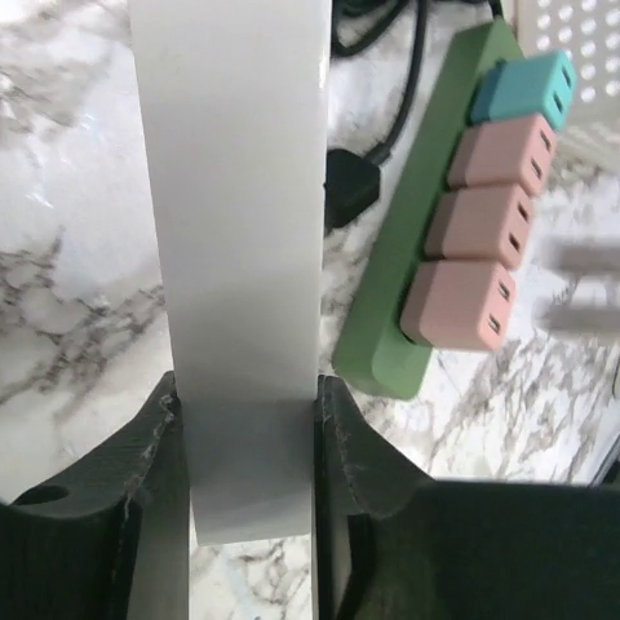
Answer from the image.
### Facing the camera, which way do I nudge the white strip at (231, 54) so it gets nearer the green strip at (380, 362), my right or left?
left

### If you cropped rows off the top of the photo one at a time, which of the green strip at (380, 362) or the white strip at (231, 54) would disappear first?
the white strip

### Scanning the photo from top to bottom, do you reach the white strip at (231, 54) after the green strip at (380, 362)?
no

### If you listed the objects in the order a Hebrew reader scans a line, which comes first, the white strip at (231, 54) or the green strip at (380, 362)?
the green strip

